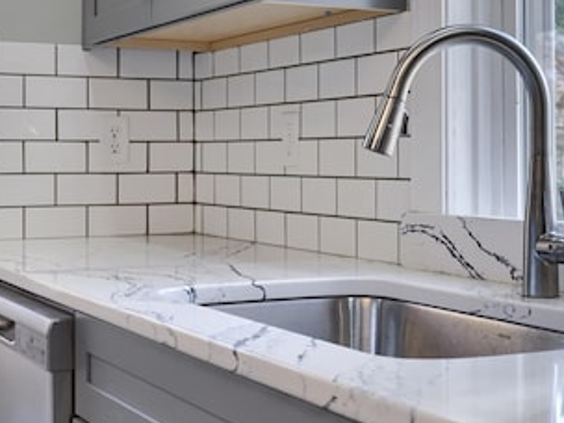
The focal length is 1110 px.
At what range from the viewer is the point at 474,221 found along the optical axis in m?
1.90

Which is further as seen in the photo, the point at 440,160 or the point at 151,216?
the point at 151,216

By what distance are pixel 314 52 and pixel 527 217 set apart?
3.09ft

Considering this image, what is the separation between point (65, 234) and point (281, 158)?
68 cm

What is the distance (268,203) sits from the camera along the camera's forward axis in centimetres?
266

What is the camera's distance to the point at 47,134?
9.51 ft

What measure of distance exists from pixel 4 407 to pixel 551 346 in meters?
1.12

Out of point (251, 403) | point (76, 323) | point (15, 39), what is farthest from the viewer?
point (15, 39)

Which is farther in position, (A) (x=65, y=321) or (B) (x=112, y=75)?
(B) (x=112, y=75)

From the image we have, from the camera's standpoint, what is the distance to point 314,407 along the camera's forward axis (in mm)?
1099

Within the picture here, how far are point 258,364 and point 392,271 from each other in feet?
2.96

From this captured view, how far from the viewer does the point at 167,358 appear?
146 centimetres

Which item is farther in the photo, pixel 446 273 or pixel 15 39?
pixel 15 39

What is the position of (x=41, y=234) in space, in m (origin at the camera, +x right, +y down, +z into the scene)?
(-0.62, 0.06, 2.89)

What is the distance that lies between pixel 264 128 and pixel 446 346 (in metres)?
1.09

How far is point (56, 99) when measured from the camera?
9.52ft

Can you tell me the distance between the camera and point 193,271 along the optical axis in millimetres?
2019

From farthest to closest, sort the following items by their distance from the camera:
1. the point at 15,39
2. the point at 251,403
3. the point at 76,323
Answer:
1. the point at 15,39
2. the point at 76,323
3. the point at 251,403

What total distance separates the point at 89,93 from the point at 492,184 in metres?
1.30

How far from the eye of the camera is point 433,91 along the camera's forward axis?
2.02 metres

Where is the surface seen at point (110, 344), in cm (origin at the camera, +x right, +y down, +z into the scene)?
(-25, 20, 168)

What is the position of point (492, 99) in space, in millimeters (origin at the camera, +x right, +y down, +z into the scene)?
(390, -208, 2037)

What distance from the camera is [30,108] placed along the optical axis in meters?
2.88
